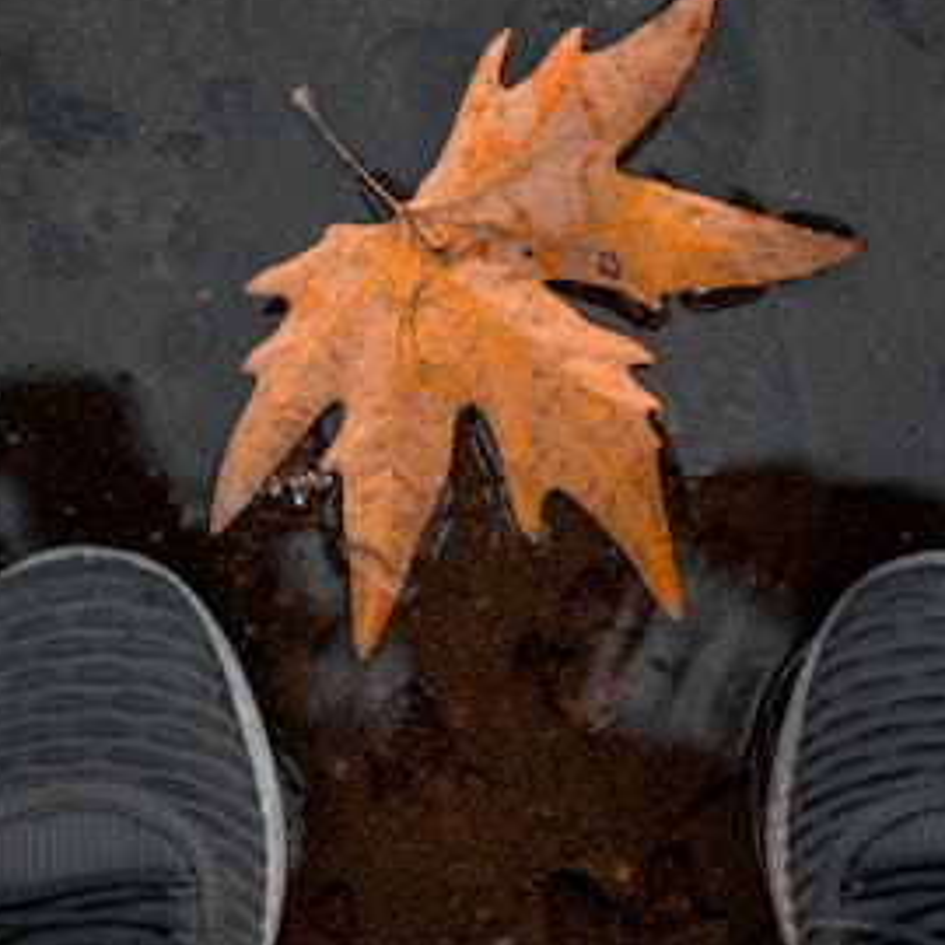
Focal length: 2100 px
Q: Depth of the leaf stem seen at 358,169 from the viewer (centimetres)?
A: 58.7 cm
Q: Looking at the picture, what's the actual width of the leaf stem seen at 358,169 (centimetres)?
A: 0.4 cm
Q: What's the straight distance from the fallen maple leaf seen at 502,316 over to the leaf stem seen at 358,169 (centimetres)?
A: 6.4 cm
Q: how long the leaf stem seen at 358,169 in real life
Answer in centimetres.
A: 6.1 cm
